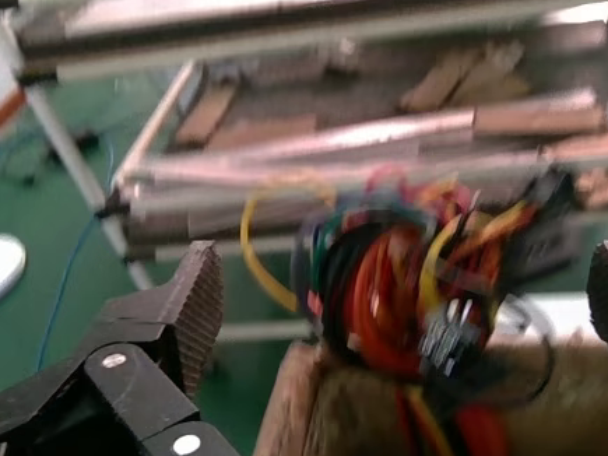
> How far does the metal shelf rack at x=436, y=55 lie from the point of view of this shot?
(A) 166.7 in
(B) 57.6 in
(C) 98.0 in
(B)
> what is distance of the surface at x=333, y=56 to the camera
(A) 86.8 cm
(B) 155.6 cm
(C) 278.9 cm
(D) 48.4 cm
(B)
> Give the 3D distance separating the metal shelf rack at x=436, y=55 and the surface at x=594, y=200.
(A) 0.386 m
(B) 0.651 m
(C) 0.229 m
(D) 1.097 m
(B)
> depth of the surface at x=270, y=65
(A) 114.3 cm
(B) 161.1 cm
(B)
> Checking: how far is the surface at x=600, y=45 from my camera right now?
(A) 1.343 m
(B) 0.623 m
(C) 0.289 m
(A)
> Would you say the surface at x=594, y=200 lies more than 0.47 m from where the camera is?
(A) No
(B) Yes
(B)
